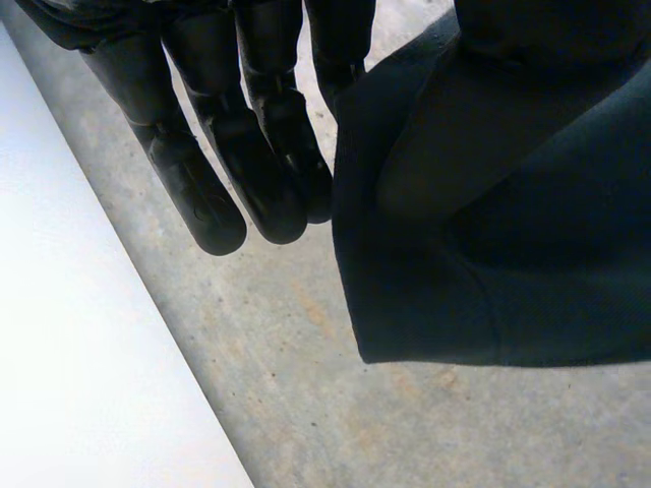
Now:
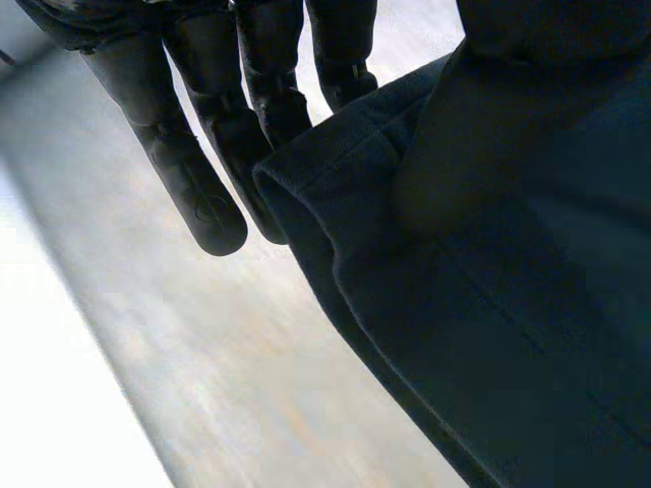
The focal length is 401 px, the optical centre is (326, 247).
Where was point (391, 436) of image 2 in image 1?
[521, 467]
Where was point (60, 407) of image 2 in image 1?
[169, 377]
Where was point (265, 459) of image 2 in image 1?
[369, 465]
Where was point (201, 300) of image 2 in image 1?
[309, 283]
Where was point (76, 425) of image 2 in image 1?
[183, 397]
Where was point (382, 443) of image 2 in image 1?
[510, 473]
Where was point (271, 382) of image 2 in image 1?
[379, 381]
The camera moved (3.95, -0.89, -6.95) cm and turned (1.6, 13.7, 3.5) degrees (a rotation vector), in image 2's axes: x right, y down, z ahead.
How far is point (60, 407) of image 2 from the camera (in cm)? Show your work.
In image 1: (169, 377)
Lens distortion: small
Corrected for the turn = (169, 377) rotated by (-1.6, -13.7, -3.5) degrees = (52, 422)
Shift in y = 422 - 407 = 15 px
Pixels from centre = 422 - 247 = 175 px
Depth = (focal length * move down - pixels from centre * move ahead) / shift = (401 * (-0.89) - 175 * (-6.95)) / 15 = (-356.89 - (-1216.25)) / 15 = 859.36 / 15 = 57.3 cm
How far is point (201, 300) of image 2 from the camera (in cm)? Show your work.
In image 1: (309, 283)
Lens distortion: small
Corrected for the turn = (309, 283) rotated by (-1.6, -13.7, -3.5) degrees = (213, 300)
Shift in x = 213 - 201 = 12 px
Pixels from centre = 213 - 326 = -113 px
Depth = (focal length * move right - pixels from centre * move ahead) / shift = (401 * 3.95 - (-113) * (-6.95)) / 12 = (1583.95 - 785.35) / 12 = 798.6 / 12 = 66.5 cm
